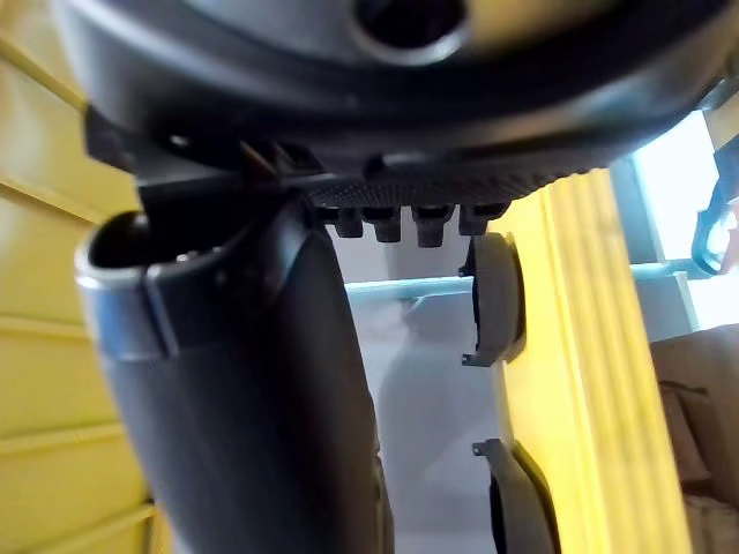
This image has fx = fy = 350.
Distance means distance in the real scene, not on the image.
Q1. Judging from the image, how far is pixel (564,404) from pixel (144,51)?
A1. ~237 mm.

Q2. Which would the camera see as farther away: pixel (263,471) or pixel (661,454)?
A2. Pixel (661,454).

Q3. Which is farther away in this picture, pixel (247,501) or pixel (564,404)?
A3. Pixel (564,404).

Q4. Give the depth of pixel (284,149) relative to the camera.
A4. ~59 mm.

